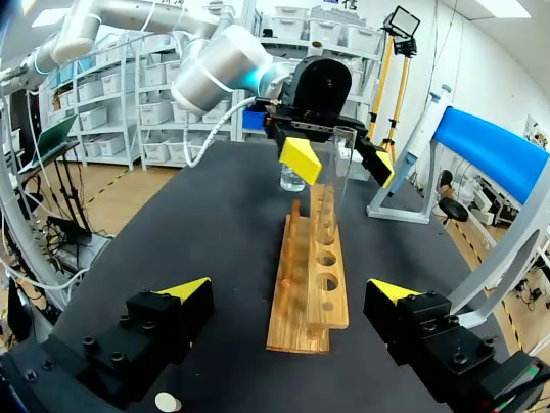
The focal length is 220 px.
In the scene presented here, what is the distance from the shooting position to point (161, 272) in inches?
10.80

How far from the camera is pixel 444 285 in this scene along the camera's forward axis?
26.7 centimetres

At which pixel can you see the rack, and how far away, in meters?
(309, 275), 0.194 meters

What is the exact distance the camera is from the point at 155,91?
217.1 centimetres

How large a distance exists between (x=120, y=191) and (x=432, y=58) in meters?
3.735

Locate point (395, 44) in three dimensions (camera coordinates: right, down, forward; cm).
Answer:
(112.4, -158.2, 139.9)

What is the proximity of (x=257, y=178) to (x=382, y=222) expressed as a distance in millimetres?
318

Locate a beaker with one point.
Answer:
[292,179]

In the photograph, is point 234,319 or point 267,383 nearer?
point 267,383

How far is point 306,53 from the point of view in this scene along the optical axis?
173.6 centimetres

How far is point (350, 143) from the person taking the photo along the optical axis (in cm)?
17.5

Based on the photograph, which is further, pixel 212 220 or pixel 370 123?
pixel 370 123

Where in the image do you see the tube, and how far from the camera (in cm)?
(342, 165), 18.4 cm

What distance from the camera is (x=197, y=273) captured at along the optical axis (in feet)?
0.930

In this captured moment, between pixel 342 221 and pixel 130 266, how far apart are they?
1.286 feet

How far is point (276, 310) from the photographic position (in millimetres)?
232

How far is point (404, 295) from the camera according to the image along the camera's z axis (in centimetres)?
7.2

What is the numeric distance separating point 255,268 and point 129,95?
2961 millimetres

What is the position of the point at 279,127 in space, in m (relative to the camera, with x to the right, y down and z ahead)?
(0.004, -0.079, 0.206)

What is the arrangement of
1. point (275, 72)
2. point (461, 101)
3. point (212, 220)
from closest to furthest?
point (275, 72)
point (212, 220)
point (461, 101)
